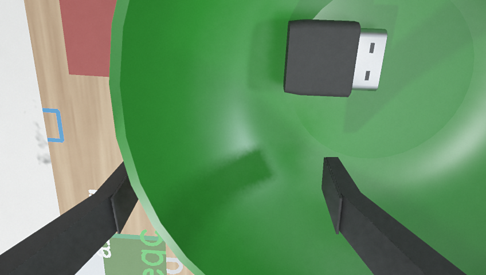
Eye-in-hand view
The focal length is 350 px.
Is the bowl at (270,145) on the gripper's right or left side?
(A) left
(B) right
(B) right
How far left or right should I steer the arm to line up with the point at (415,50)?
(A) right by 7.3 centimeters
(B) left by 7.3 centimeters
(A) right by 7.3 centimeters
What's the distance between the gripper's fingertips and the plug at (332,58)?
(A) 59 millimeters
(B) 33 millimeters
(A) 59 millimeters
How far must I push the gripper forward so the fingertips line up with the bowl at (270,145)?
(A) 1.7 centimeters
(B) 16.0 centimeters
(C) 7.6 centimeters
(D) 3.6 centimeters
(A) 1.7 centimeters
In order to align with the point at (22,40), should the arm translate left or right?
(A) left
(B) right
(A) left
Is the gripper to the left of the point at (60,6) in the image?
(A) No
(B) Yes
(A) No
